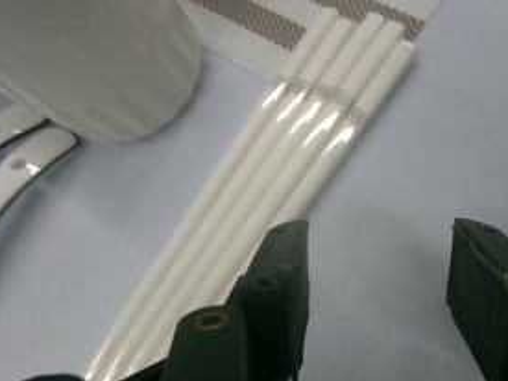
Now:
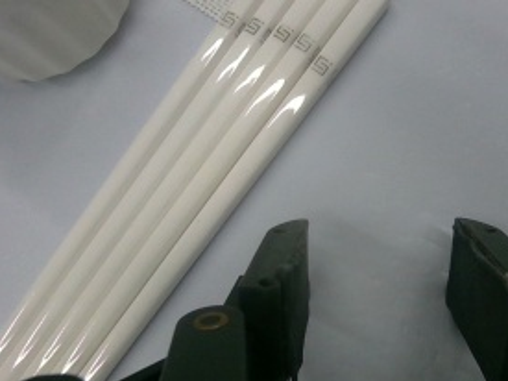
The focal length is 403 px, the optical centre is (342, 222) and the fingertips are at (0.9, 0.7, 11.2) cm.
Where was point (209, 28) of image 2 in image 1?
[263, 89]
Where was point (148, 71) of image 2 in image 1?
[215, 127]
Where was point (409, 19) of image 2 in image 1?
[434, 68]
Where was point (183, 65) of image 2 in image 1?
[243, 121]
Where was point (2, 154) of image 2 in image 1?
[103, 200]
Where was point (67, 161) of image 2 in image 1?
[152, 204]
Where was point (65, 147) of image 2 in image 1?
[150, 192]
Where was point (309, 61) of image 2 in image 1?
[346, 113]
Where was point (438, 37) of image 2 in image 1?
[461, 82]
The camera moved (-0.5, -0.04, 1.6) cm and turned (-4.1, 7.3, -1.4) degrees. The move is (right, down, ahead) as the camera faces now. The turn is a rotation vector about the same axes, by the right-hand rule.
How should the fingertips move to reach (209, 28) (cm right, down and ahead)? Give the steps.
In image 1: (263, 89)
Lens distortion: small
With the camera's turn undone = (263, 89) rotated by (4.1, -7.3, 1.4) degrees = (209, 48)
Disparity in y = 48 - 28 = 20 px
Pixels from centre = 48 - 222 = -174 px
Depth = (focal length * move down - pixels from centre * move ahead) / disparity = (403 * (-0.04) - (-174) * 1.6) / 20 = (-16.12 - (-278.4)) / 20 = 262.28 / 20 = 13.1 cm
Right of the camera = (x - centre x) * depth / focal length = (209 - 342) * 13.1 / 403 = -4.3 cm
Down from the camera = (y - centre y) * depth / focal length = (28 - 222) * 13.1 / 403 = -6.3 cm
Offset = (right, down, depth) - fingertips = (-4.3, -6.3, 13.1) - (0.9, 0.7, 11.2) = (-5.2, -7.0, 1.9) cm
Between the fingers? no
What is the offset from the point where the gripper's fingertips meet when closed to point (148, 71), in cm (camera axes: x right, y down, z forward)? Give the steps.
In image 1: (215, 127)
Lens distortion: small, but the point shifts too little to triangulate reliably
Depth ~ 12.3 cm
Right of the camera = (x - centre x) * depth / focal length = (148 - 342) * 12.3 / 403 = -5.9 cm
Down from the camera = (y - centre y) * depth / focal length = (71 - 222) * 12.3 / 403 = -4.6 cm
Offset = (right, down, depth) - fingertips = (-5.9, -4.6, 12.3) - (0.9, 0.7, 11.2) = (-6.8, -5.3, 1.1) cm
Between the fingers? no
